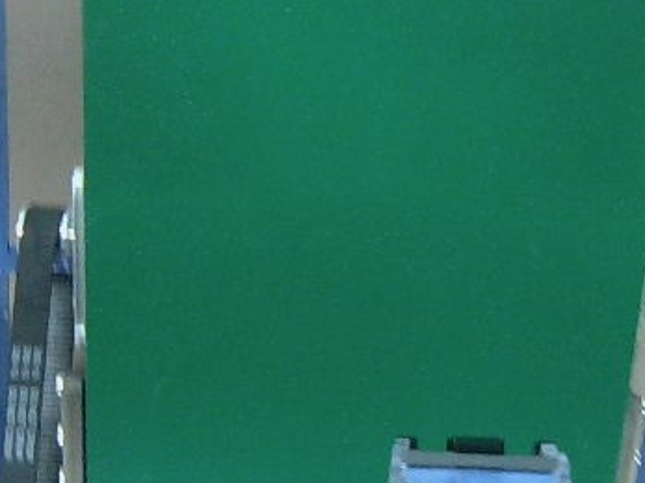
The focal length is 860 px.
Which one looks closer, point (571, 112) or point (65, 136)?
point (571, 112)

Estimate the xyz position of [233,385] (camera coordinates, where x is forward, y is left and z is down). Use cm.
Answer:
(23.5, 2.4, 3.9)

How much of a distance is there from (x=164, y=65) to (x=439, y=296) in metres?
0.09

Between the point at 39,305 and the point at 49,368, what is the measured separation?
0.02 metres

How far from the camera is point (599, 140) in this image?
0.22 metres

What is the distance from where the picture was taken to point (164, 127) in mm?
224

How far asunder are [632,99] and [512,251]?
0.162ft

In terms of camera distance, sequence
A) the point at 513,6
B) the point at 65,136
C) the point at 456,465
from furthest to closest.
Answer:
1. the point at 65,136
2. the point at 513,6
3. the point at 456,465

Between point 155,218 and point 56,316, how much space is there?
0.05m

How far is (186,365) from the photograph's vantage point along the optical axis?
23.4cm

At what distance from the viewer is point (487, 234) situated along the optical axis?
22.6cm

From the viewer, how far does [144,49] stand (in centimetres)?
22.1

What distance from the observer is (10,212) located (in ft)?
0.99

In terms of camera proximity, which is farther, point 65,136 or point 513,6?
point 65,136

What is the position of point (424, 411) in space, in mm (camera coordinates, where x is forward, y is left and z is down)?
(234, -28, 47)

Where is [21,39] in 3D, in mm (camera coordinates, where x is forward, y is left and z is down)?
(294, 96, -64)

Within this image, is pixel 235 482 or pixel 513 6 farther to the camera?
pixel 235 482

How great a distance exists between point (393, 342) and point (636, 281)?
6.8 cm

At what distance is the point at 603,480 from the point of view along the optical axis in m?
0.24

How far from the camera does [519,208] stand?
22.5 cm

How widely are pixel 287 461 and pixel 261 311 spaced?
43 millimetres

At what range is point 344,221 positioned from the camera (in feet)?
0.75

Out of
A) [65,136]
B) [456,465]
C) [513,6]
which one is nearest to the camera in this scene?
[456,465]
